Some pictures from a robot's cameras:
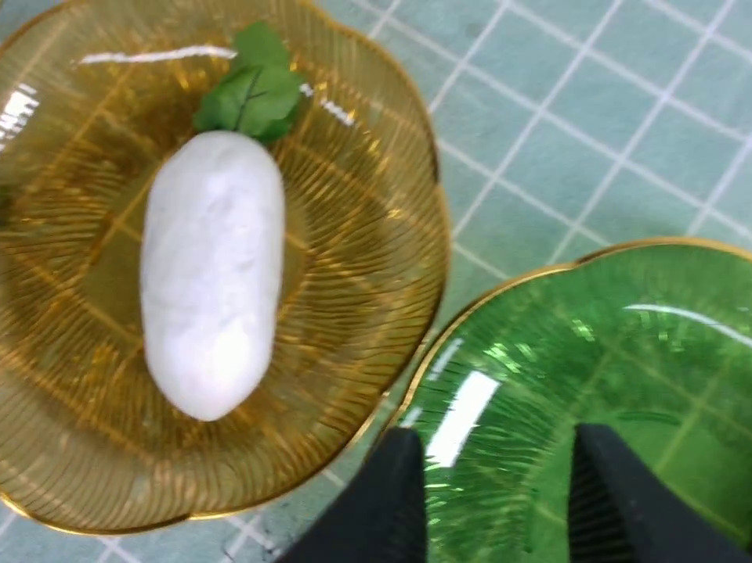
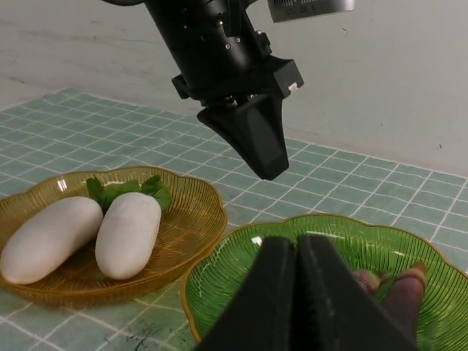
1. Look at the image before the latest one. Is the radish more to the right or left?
left
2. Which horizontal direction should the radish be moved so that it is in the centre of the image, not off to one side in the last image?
right
